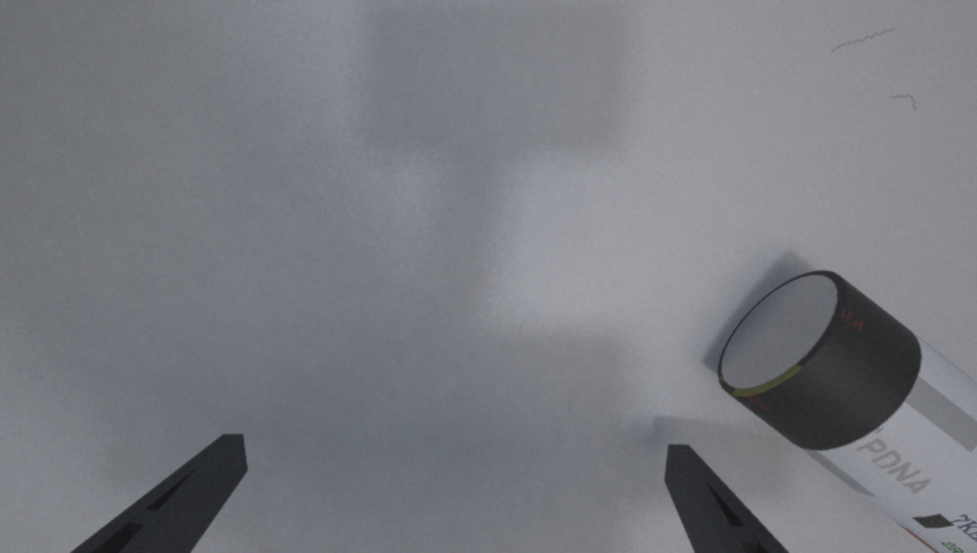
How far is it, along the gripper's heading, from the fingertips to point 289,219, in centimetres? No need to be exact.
Approx. 2 centimetres.
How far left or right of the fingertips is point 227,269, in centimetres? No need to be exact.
Roughly 6 centimetres left.
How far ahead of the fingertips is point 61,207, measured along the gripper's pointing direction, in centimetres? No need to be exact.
Approx. 2 centimetres.
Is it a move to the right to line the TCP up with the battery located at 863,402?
Yep.
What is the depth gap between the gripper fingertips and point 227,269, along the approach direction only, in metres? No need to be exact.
Close to 0.02 metres.
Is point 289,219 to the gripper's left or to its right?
Left, judging by the image.
